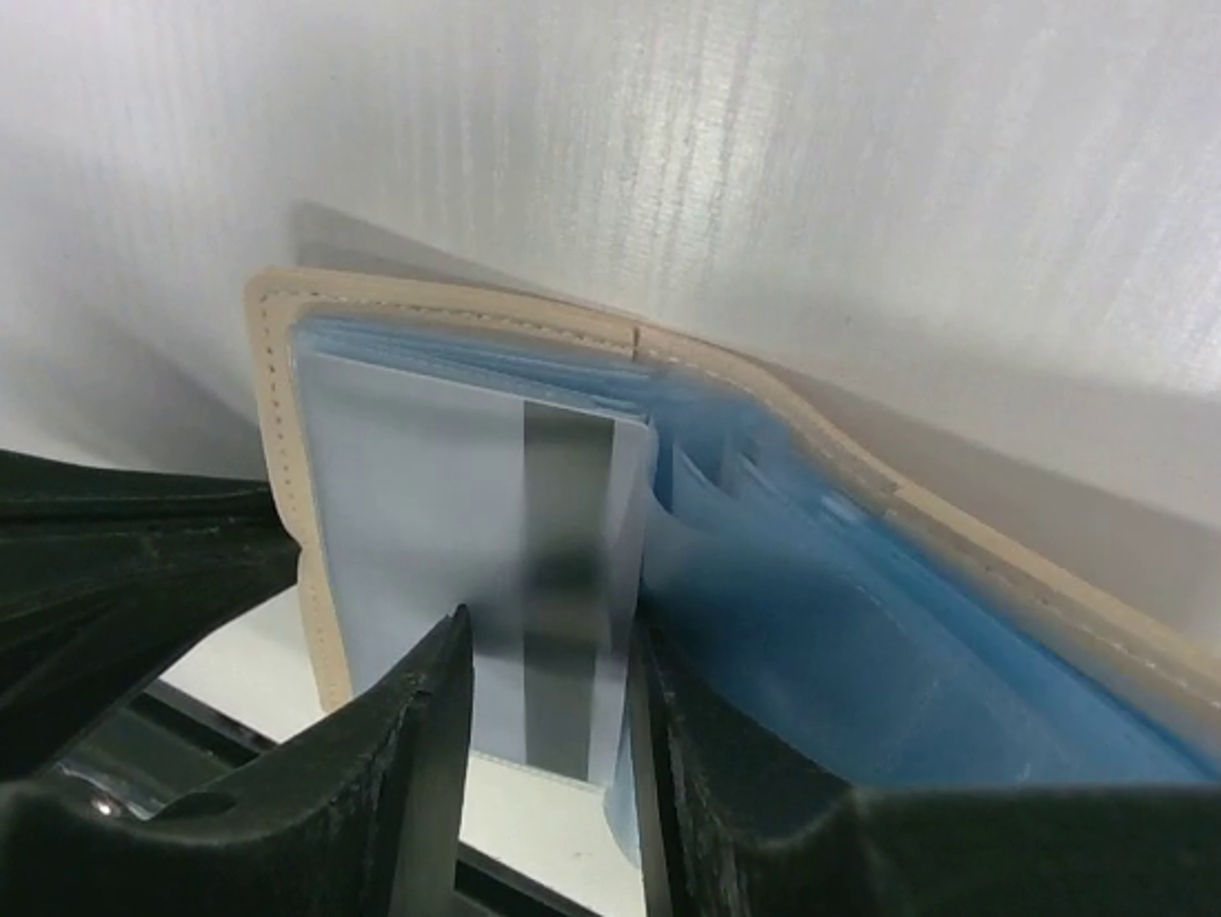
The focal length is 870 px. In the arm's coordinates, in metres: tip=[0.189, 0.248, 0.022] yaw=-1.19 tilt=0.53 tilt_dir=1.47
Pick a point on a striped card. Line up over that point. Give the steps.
Striped card: at (447, 538)
Spot straight below the gripper: (547, 635)
Offset right in the image ≈ -0.015 m
Offset up in the image ≈ 0.020 m
Image right, in the arm's axes = (cos(yaw), sin(yaw)) = (cos(-1.19), sin(-1.19)) = (0.372, -0.928)
Image up, in the arm's axes = (-sin(yaw), cos(yaw)) = (0.928, 0.372)
Move = offset right × image right + offset up × image up = -0.015 × (0.372, -0.928) + 0.020 × (0.928, 0.372) = (0.013, 0.021) m
Target = tip + move = (0.189, 0.248) + (0.013, 0.021) = (0.202, 0.269) m
Distance to move = √(0.013² + 0.021²) = 0.025 m
Lined up before the move (within 0.02 m)? 0.025 ≥ 0.02, so no
